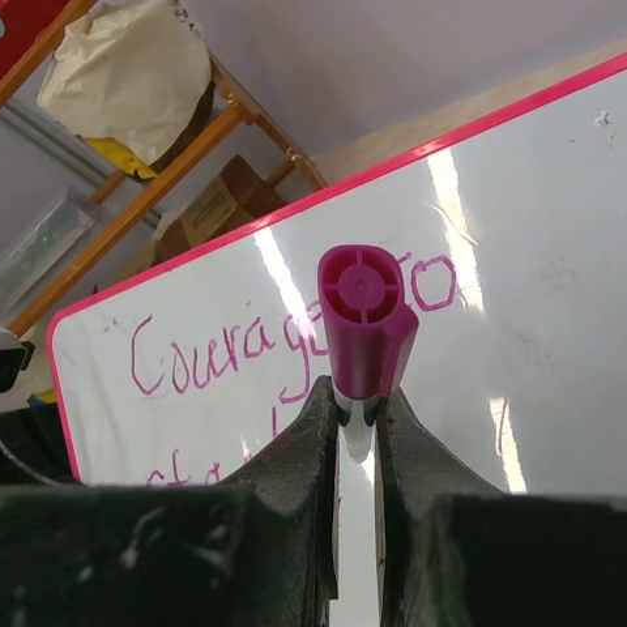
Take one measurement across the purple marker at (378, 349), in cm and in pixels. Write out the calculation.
Actual size ≈ 1.4 cm
Endpoints: (331, 357), (411, 344)
Size in the image = sqrt((411 - 331)^2 + (357 - 344)^2) = 81 px
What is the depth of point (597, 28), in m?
0.47
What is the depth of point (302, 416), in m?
0.11
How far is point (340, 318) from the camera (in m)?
0.07
